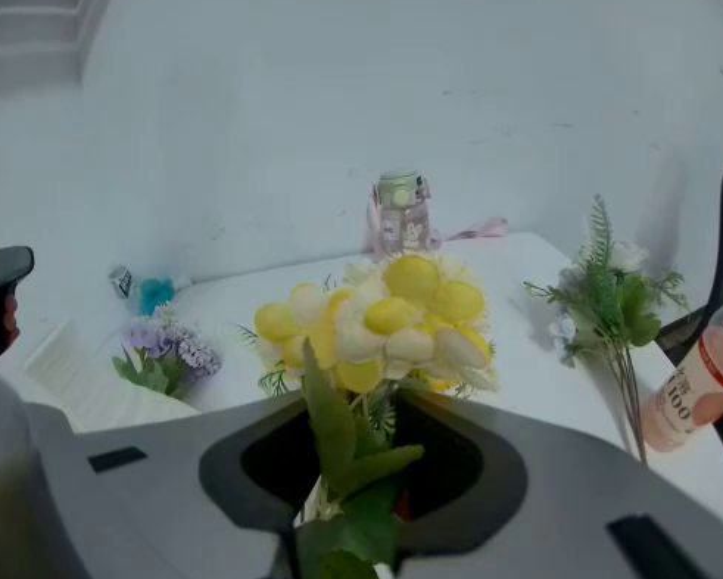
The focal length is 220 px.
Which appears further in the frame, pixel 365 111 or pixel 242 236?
pixel 242 236

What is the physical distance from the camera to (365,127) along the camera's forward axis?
1.229 feet

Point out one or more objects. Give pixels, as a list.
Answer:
- yellow blooms [389,317]

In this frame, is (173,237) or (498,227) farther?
(173,237)

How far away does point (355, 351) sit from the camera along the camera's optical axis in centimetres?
9.2

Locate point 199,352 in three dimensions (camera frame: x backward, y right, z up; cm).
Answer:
(-26.0, -21.9, -8.7)

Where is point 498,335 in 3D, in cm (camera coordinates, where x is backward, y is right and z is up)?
(-25.3, 17.3, -5.9)

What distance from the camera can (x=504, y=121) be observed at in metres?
0.33

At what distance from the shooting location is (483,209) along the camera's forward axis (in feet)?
1.46

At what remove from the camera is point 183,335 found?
10.49 inches

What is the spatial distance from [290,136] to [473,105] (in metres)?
0.37

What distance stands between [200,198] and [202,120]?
0.19m

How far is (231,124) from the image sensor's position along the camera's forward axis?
37.4 cm

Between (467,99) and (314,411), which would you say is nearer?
(314,411)

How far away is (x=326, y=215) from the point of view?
49.0cm

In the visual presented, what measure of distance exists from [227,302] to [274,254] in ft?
0.56

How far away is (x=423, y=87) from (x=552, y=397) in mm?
518

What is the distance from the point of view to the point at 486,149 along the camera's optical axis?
0.37 m
